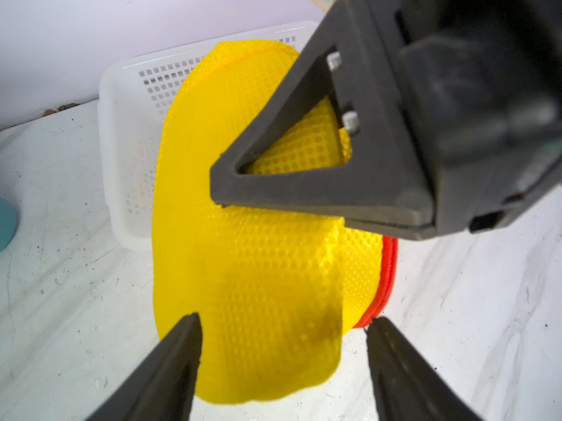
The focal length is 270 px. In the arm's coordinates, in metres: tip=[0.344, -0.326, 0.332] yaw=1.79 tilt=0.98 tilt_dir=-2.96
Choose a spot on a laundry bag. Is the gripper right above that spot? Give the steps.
Laundry bag: pixel (263, 267)
Spot straight below the gripper: (287, 331)
Offset right in the picture: about -0.010 m
Offset up in the picture: about 0.022 m
Picture right, in the arm's axes = (cos(yaw), sin(yaw)) = (cos(1.79), sin(1.79)) = (-0.217, 0.976)
Picture up, in the arm's axes = (-sin(yaw), cos(yaw)) = (-0.976, -0.217)
Move = offset right * picture right + offset up * picture up = -0.010 * (-0.217, 0.976) + 0.022 * (-0.976, -0.217) = (-0.019, -0.015) m
Goal = tip + move = (0.344, -0.326) + (-0.019, -0.015) = (0.325, -0.341) m
Distance to move = sqrt((-0.019)^2 + (-0.015)^2) = 0.024 m
Lined up (within 0.02 m)? 0.024 >= 0.02, so no
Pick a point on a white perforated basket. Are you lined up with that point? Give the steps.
White perforated basket: pixel (120, 110)
Spot straight below the gripper: (287, 331)
Offset right in the picture: about -0.226 m
Offset up in the picture: about 0.265 m
Picture right, in the arm's axes = (cos(yaw), sin(yaw)) = (cos(1.79), sin(1.79)) = (-0.217, 0.976)
Picture up, in the arm's axes = (-sin(yaw), cos(yaw)) = (-0.976, -0.217)
Move = offset right * picture right + offset up * picture up = -0.226 * (-0.217, 0.976) + 0.265 * (-0.976, -0.217) = (-0.210, -0.278) m
Goal = tip + move = (0.344, -0.326) + (-0.210, -0.278) = (0.134, -0.604) m
Distance to move = sqrt((-0.210)^2 + (-0.278)^2) = 0.348 m
Lined up (within 0.02 m)? 0.348 >= 0.02, so no
